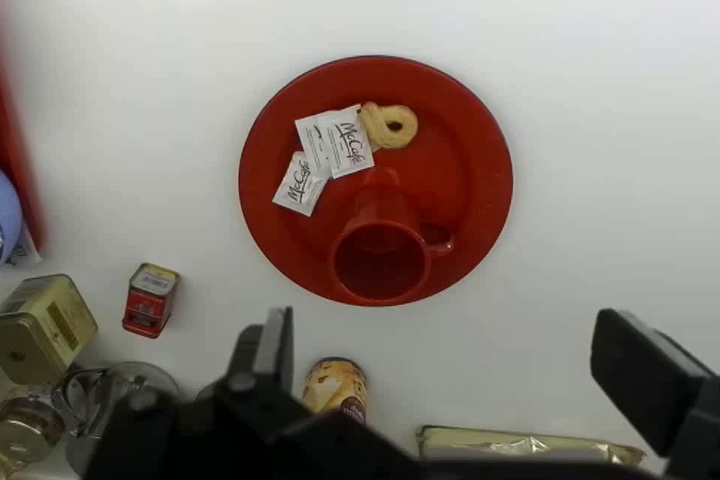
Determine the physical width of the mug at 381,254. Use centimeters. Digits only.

8.7

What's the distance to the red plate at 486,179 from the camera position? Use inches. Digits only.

19.1

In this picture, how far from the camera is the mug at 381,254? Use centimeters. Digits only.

51.9

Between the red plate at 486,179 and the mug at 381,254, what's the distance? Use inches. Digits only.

4.6

